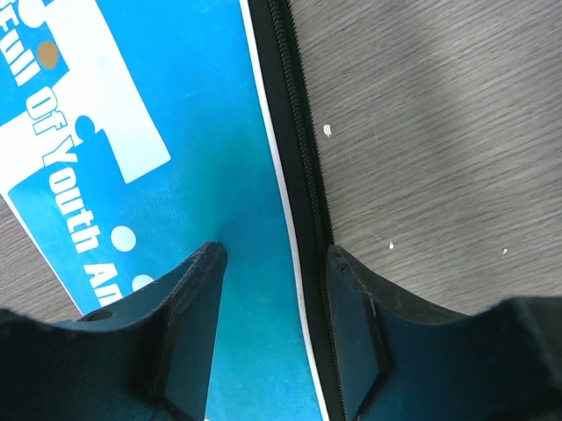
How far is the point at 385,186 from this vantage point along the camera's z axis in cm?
15.7

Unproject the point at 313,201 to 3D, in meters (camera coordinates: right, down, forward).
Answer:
(0.014, -0.005, 0.151)

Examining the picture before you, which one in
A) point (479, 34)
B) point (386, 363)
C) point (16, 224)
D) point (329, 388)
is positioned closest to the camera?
point (386, 363)

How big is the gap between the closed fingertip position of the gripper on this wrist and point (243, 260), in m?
0.013

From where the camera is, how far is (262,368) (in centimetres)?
15.8

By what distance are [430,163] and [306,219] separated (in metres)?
0.060

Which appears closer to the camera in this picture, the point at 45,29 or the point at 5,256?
the point at 45,29

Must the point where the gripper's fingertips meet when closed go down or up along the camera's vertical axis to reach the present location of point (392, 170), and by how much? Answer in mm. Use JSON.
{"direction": "up", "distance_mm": 37}

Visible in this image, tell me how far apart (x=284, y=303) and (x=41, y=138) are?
0.135 metres

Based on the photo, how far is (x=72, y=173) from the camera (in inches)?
6.14

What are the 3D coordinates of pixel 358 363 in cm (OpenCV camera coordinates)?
(2.2, 4.3, 9.8)

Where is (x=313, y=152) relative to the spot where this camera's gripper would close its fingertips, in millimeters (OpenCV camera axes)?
(17, -45, 5)

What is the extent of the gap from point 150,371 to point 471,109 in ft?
0.486

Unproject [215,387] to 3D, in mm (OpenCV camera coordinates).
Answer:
(-32, 85, 166)

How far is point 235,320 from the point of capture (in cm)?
15.3

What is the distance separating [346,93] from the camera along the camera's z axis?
150 millimetres

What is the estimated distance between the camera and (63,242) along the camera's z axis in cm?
16.6

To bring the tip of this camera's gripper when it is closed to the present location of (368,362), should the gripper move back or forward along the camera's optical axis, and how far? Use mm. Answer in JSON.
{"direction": "back", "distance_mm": 63}

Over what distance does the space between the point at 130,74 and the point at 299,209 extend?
0.087 m

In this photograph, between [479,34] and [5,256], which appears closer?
[479,34]

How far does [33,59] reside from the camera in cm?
15.1

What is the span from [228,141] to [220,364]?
0.340ft

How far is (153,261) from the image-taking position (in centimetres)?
15.3

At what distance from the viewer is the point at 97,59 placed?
0.140 meters

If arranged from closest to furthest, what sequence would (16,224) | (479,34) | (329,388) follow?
(479,34)
(329,388)
(16,224)

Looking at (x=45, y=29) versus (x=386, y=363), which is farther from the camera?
(x=45, y=29)

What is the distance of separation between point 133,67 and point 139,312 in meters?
0.103
